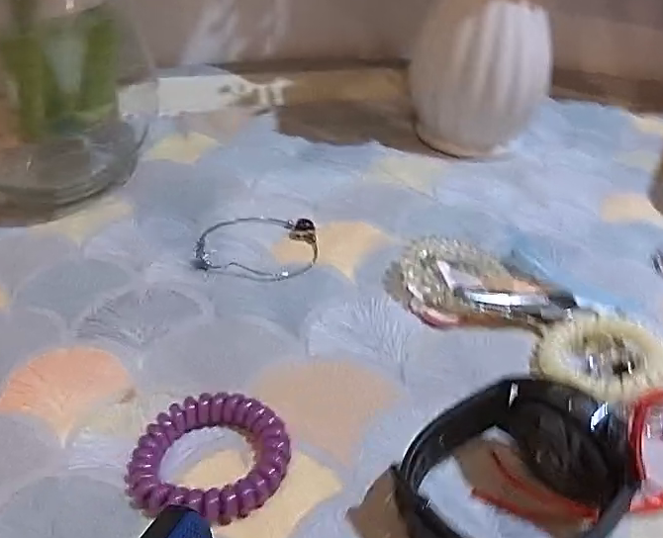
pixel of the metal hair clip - (502, 301)
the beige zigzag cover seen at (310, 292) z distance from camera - Not found
